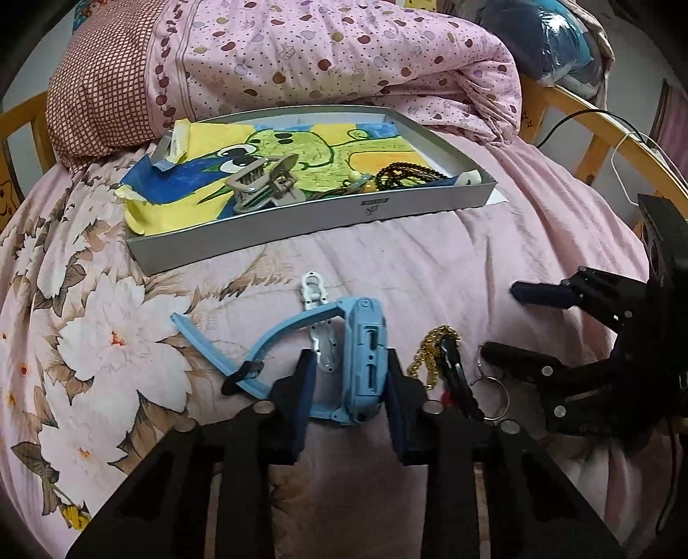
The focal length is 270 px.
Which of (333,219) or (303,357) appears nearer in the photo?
(303,357)

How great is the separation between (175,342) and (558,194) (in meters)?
0.533

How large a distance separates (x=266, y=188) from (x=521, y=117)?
0.666m

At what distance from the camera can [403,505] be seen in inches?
3.47

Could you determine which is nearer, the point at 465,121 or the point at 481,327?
the point at 481,327

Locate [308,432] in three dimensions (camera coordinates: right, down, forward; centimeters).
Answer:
(-1.7, 6.5, 10.8)

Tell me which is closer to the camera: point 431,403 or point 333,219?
point 431,403

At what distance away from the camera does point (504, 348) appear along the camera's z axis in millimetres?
138

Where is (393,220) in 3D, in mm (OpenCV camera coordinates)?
(41, -58, 216)

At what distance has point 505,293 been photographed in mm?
180

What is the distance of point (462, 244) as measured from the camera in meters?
0.209

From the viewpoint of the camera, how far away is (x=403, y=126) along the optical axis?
1.128 ft

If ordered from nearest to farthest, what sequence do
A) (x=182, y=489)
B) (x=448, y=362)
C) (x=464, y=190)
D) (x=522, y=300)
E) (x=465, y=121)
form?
(x=182, y=489) < (x=448, y=362) < (x=522, y=300) < (x=464, y=190) < (x=465, y=121)

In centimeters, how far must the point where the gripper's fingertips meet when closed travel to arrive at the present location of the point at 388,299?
5.2

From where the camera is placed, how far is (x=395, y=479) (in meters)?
0.097

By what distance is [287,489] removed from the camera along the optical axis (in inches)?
3.47

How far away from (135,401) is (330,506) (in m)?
0.111

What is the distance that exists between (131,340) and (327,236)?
0.155m

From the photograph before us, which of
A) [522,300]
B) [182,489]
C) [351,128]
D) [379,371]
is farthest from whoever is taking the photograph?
[351,128]

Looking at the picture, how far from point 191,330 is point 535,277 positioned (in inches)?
10.66

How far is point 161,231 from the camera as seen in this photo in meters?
0.172

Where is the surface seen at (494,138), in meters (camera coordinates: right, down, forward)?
(0.293, -0.296, 0.395)

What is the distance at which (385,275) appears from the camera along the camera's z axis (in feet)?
0.577

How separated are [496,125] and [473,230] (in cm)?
35.9

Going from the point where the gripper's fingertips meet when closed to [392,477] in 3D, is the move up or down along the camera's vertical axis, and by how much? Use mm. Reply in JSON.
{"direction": "down", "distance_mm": 51}

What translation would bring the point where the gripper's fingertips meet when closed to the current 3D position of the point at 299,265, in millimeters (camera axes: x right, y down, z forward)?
(-30, -51, 42)

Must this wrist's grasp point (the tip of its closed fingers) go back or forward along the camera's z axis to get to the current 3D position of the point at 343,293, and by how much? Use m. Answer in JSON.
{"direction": "forward", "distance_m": 0.031}
